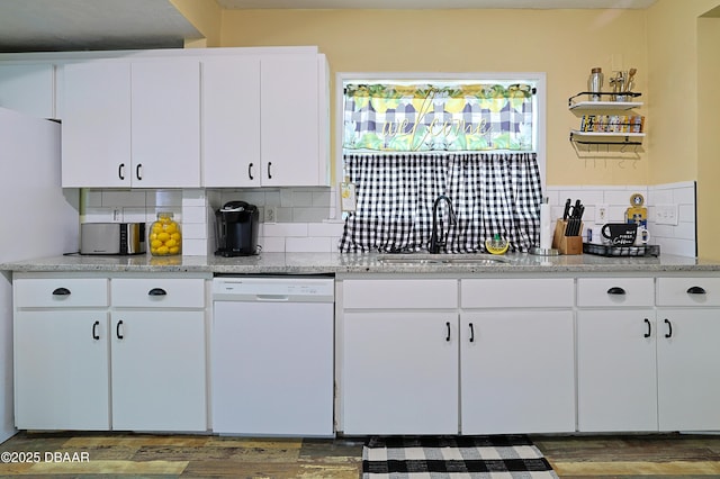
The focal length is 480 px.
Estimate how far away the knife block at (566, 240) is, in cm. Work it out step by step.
Edge pixels: (569, 219), (568, 255)
Physical span ≈ 21.8 cm
Span in pixels = sqrt((569 - 568)^2 + (255 - 219)^2) = 36 px
Distance from the camera = focal length * physical span / span in pixels = 480 * 21.8 / 36 = 290.7 cm
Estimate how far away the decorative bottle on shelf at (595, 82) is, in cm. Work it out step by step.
Edge pixels: (596, 67), (594, 100)
Physical span ≈ 21.7 cm
Span in pixels = sqrt((596 - 594)^2 + (100 - 67)^2) = 33 px
Distance from the camera = focal length * physical span / span in pixels = 480 * 21.7 / 33 = 315.6 cm
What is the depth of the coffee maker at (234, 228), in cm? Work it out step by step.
Edge pixels: (236, 200), (236, 256)
Physical span ≈ 33.0 cm
Span in pixels = 256 - 200 = 56 px
Distance from the camera = focal length * physical span / span in pixels = 480 * 33.0 / 56 = 282.9 cm
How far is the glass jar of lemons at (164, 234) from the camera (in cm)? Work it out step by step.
Edge pixels: (164, 212), (164, 256)
Physical span ≈ 27.5 cm
Span in pixels = 256 - 212 = 44 px
Distance from the camera = focal length * physical span / span in pixels = 480 * 27.5 / 44 = 300.0 cm
